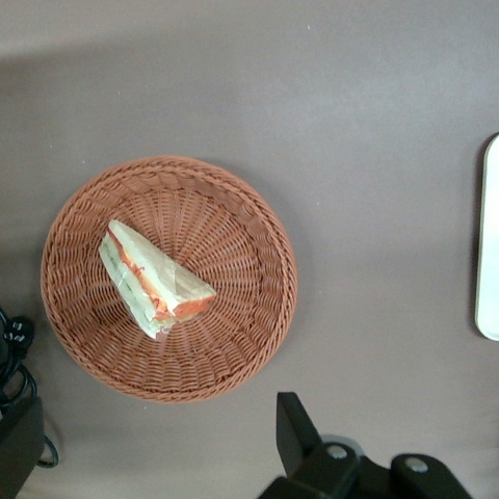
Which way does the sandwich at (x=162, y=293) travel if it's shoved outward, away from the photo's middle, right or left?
Left

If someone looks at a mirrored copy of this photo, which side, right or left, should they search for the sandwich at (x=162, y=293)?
Right

